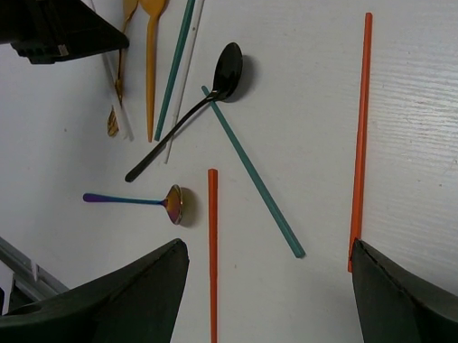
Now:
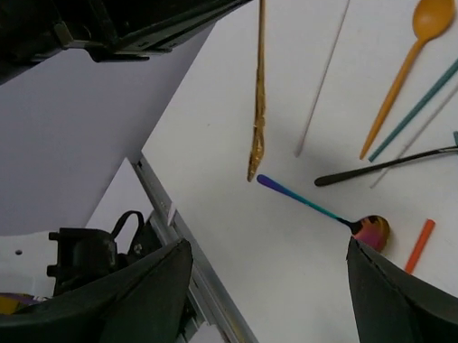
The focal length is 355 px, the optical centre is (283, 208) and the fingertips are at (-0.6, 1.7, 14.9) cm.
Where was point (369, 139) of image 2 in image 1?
[149, 121]
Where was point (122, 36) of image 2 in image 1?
out of view
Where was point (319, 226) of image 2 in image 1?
[141, 216]
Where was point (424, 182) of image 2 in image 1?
[198, 139]
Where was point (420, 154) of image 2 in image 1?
[186, 116]
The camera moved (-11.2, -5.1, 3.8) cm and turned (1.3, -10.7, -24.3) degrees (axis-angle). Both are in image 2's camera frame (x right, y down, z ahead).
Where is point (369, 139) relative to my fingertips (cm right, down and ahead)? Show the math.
Same point in image 1: (149, 121)
Lens distortion: small
With the camera's turn undone = (149, 121) rotated by (-1.3, 10.7, 24.3) degrees = (262, 101)
Shift in x = 262 - 369 = -107 px
Pixels from centre = 262 - 283 = -21 px
Depth = (focal length × move right - pixels from centre × move ahead) / shift = (355 × (-11.2) - (-21) × 3.8) / (-107) = (-3976 - (-79.8)) / (-107) = -3896.2 / (-107) = 36.4 cm
Right of the camera = (x - centre x) × depth / focal length = (369 - 283) × 36.4 / 355 = 8.8 cm
Down from the camera = (y - centre y) × depth / focal length = (139 - 208) × 36.4 / 355 = -7.1 cm
From the fingertips = (right, down, depth) - fingertips = (8.8, -7.1, 36.4) - (-0.6, 1.7, 14.9) = (9.4, -8.8, 21.5) cm
Would the fingertips close on that exact spot? no
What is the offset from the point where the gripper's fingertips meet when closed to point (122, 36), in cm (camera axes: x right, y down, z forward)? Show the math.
Same point in image 1: out of view, so can't triangulate
Estimated depth ≈ 17.3 cm
Right of the camera ≈ -8.0 cm
Down from the camera ≈ -8.5 cm
From the fingertips = (right, down, depth) - fingertips = (-8.0, -8.5, 17.3) - (-0.6, 1.7, 14.9) = (-7.4, -10.2, 2.4) cm
Would the fingertips close on that exact spot? no
